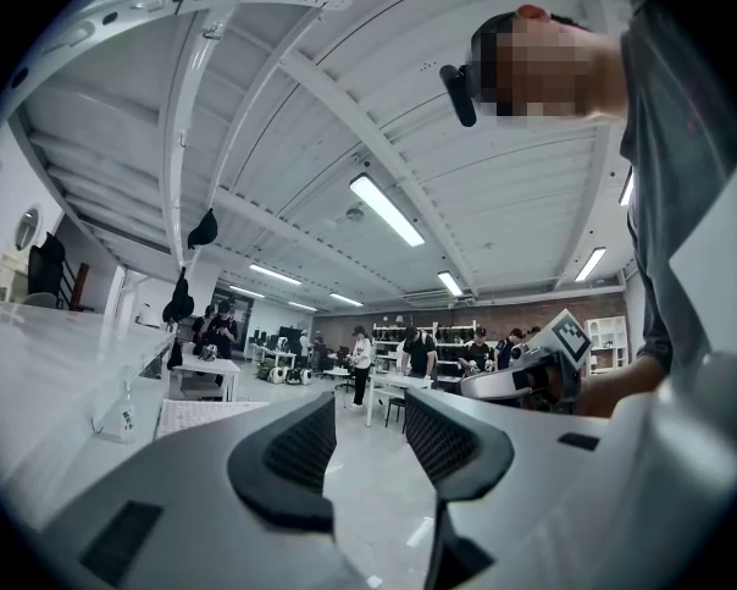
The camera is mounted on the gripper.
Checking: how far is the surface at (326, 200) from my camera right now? about 213.1 centimeters
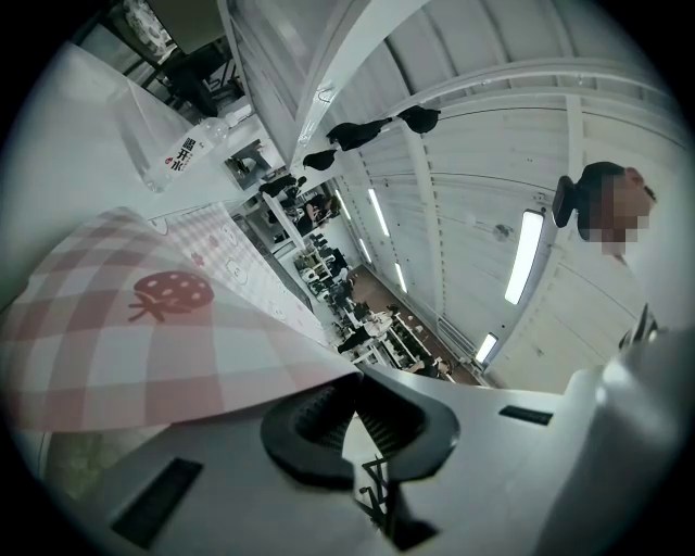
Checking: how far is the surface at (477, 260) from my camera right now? about 197.6 centimeters
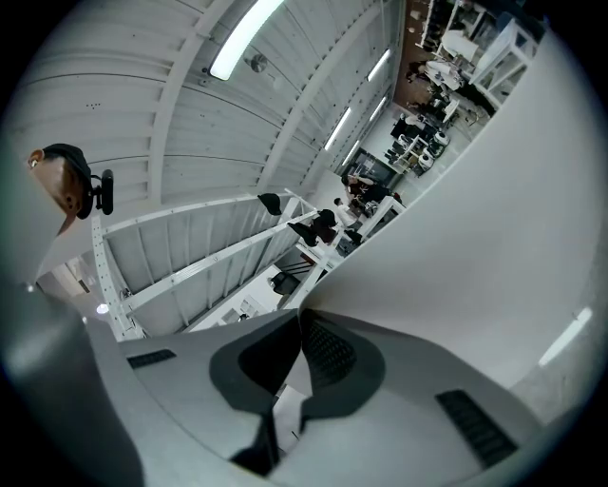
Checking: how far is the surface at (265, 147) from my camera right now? about 203.4 centimeters
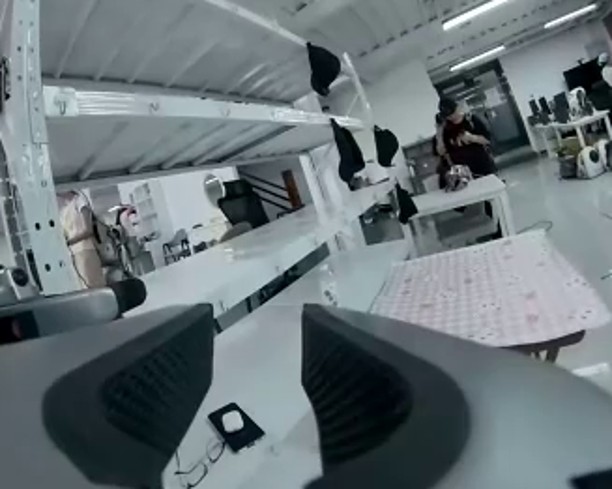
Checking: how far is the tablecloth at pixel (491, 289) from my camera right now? about 91.8 centimeters
